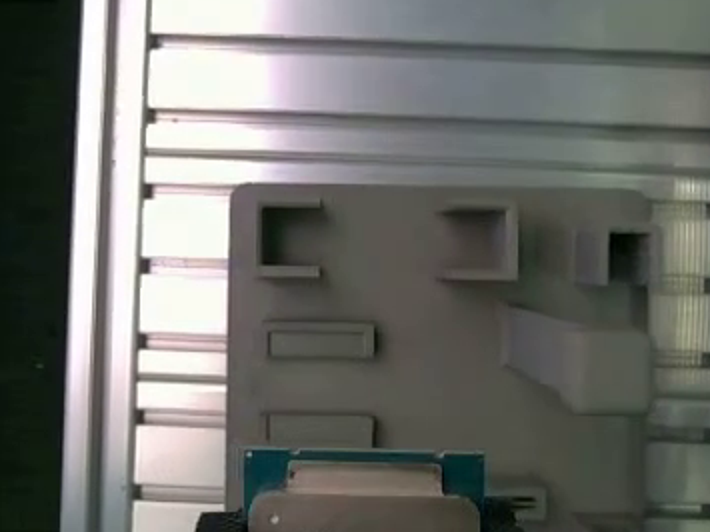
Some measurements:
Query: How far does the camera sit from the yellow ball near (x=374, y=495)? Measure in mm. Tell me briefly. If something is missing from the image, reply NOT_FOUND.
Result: NOT_FOUND
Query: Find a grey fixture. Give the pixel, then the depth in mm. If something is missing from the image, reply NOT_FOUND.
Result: (x=437, y=345), 416 millimeters
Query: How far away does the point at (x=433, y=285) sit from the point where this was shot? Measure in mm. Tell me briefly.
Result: About 416 millimeters from the camera.
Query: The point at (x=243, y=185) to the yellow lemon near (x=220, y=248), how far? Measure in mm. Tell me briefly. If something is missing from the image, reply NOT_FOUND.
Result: NOT_FOUND
